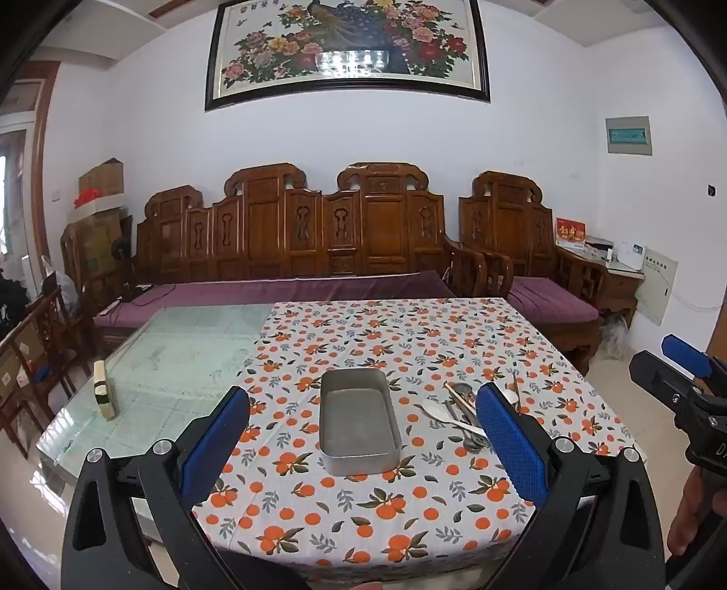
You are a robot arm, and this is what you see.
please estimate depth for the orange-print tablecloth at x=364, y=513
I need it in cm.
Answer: I'd say 31.4 cm.
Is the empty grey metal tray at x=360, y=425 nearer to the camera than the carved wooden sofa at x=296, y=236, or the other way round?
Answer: The empty grey metal tray, I think.
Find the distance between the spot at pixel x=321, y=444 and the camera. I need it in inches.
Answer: Roughly 15.3 in from the viewpoint.
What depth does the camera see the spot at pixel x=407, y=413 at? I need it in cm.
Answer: Around 49.8 cm.
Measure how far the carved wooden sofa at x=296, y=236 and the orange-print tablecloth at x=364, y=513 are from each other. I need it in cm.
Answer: I get 147.1 cm.
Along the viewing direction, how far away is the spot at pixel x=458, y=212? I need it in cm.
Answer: It's about 156.8 cm away.
